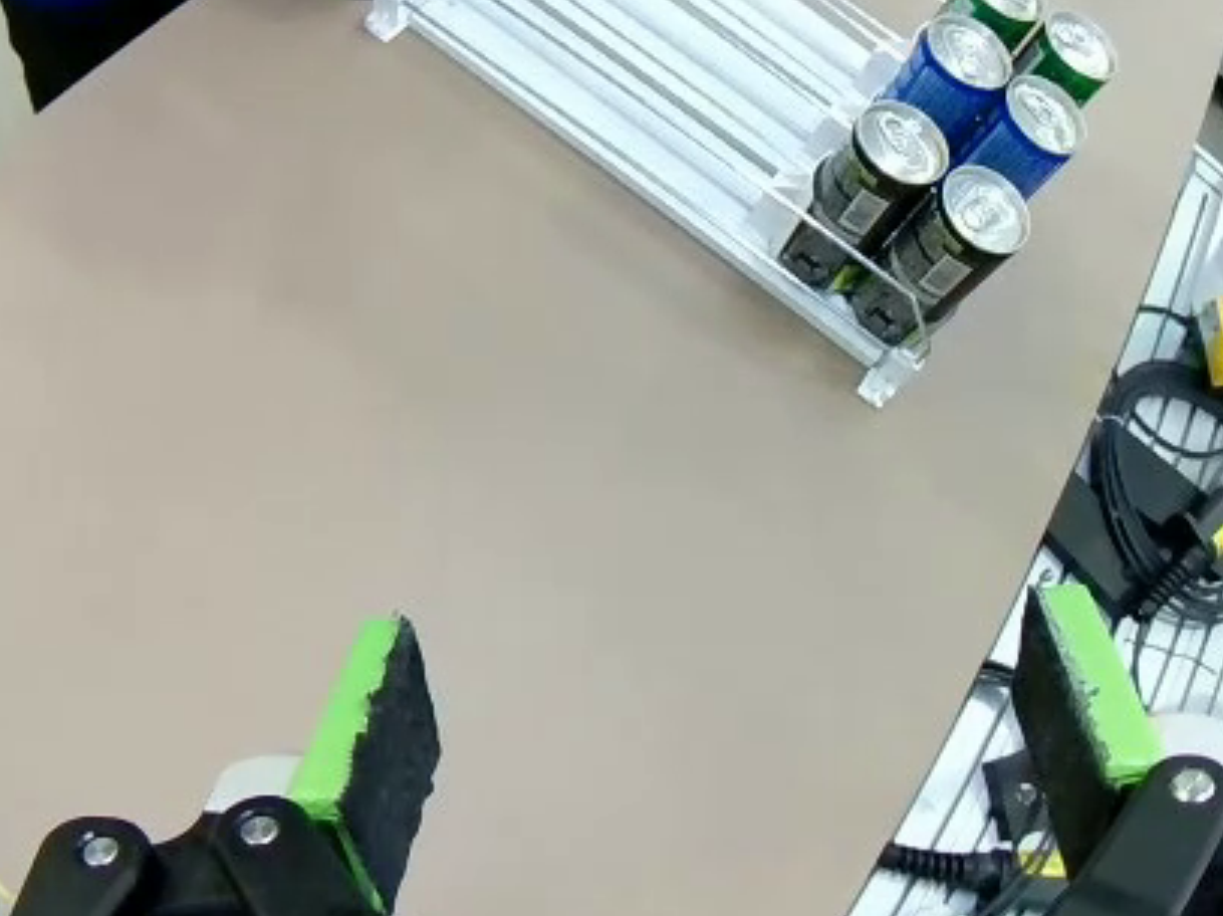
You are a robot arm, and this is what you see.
<question>Width of the blue can located at (953,73) please. I need it in m.</question>
<answer>0.053</answer>
